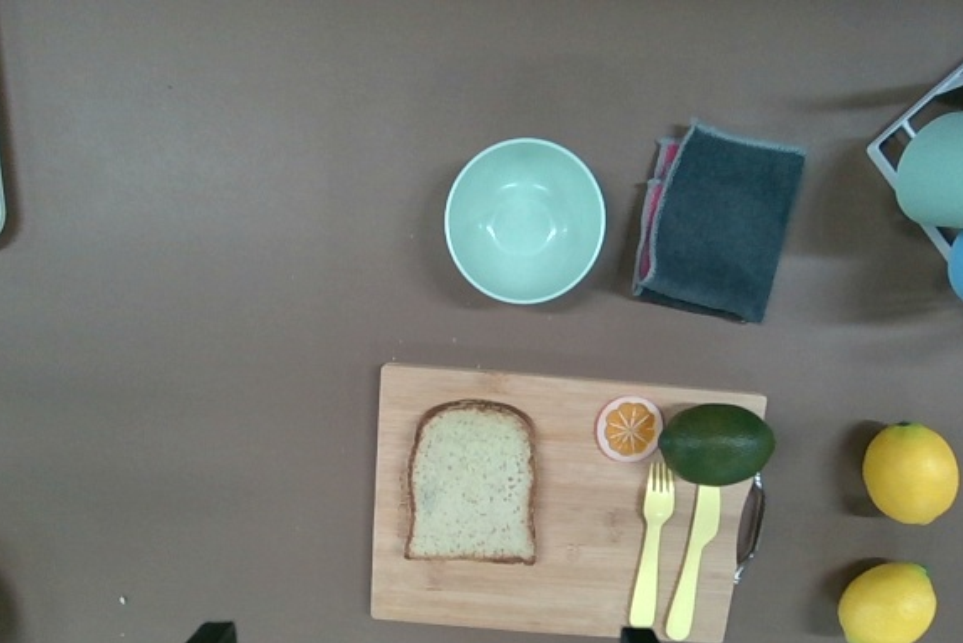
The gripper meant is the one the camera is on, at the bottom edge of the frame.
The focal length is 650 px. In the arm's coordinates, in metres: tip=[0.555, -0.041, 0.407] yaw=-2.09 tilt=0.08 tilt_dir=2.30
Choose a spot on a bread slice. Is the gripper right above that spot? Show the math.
Bread slice: pixel (470, 457)
Going straight down, the gripper lands at: (471, 387)
Gap right in the image ≈ -0.001 m
Gap up in the image ≈ -0.062 m
Image right, in the arm's axes = (cos(yaw), sin(yaw)) = (cos(-2.09), sin(-2.09)) = (-0.496, -0.868)
Image up, in the arm's axes = (-sin(yaw), cos(yaw)) = (0.868, -0.496)
Move = gap right * image right + gap up * image up = -0.001 * (-0.496, -0.868) + (-0.062) * (0.868, -0.496) = (-0.053, 0.032) m
Target = tip + move = (0.555, -0.041) + (-0.053, 0.032) = (0.502, -0.009) m
Length of the move = sqrt((-0.053)^2 + 0.032^2) = 0.062 m
Lined up (within 0.02 m)? 0.062 >= 0.02, so no
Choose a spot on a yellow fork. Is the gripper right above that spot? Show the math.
Yellow fork: pixel (661, 479)
Going straight down, the gripper lands at: (471, 387)
Gap right in the image ≈ 0.164 m
Gap up in the image ≈ -0.081 m
Image right, in the arm's axes = (cos(yaw), sin(yaw)) = (cos(-2.09), sin(-2.09)) = (-0.496, -0.868)
Image up, in the arm's axes = (-sin(yaw), cos(yaw)) = (0.868, -0.496)
Move = gap right * image right + gap up * image up = 0.164 * (-0.496, -0.868) + (-0.081) * (0.868, -0.496) = (-0.152, -0.102) m
Target = tip + move = (0.555, -0.041) + (-0.152, -0.102) = (0.403, -0.143) m
Length of the move = sqrt((-0.152)^2 + (-0.102)^2) = 0.183 m
Lined up (within 0.02 m)? 0.183 >= 0.02, so no
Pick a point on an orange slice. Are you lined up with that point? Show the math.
Orange slice: pixel (628, 423)
Going straight down, the gripper lands at: (471, 387)
Gap right in the image ≈ 0.134 m
Gap up in the image ≈ -0.033 m
Image right, in the arm's axes = (cos(yaw), sin(yaw)) = (cos(-2.09), sin(-2.09)) = (-0.496, -0.868)
Image up, in the arm's axes = (-sin(yaw), cos(yaw)) = (0.868, -0.496)
Move = gap right * image right + gap up * image up = 0.134 * (-0.496, -0.868) + (-0.033) * (0.868, -0.496) = (-0.095, -0.100) m
Target = tip + move = (0.555, -0.041) + (-0.095, -0.100) = (0.460, -0.141) m
Length of the move = sqrt((-0.095)^2 + (-0.100)^2) = 0.138 m
Lined up (within 0.02 m)? 0.138 >= 0.02, so no
